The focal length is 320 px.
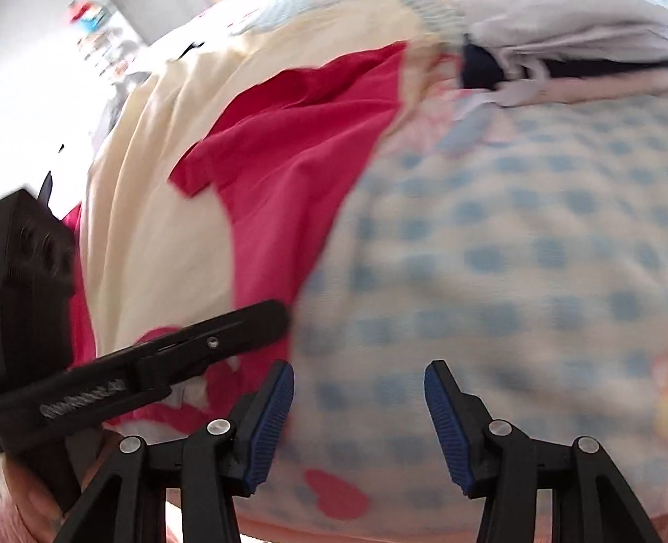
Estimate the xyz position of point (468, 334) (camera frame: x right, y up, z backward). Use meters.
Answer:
(0.056, -0.026, -0.122)

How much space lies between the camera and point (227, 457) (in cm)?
6.6

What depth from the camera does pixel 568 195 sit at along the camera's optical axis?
12.7 centimetres

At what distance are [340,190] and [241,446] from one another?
0.145m

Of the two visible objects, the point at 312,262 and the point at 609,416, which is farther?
the point at 312,262

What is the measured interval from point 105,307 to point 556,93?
1.388 ft

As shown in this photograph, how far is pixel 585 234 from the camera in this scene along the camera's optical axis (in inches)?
4.50

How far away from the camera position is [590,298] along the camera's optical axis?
0.103m

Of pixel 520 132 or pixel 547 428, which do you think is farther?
pixel 520 132

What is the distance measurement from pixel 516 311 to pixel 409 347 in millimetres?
50

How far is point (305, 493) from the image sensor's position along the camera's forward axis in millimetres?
126

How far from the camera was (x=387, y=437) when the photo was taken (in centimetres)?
11.7

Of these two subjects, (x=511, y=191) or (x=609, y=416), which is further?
(x=511, y=191)

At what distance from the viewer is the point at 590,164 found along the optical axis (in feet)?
0.419

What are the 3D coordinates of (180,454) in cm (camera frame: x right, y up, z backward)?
(-4.2, -4.7, -6.5)

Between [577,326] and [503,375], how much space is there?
4.0 centimetres

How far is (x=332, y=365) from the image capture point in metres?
0.138

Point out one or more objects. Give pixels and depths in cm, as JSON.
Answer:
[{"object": "blue checked blanket", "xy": [537, 261], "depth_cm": 12.3}]
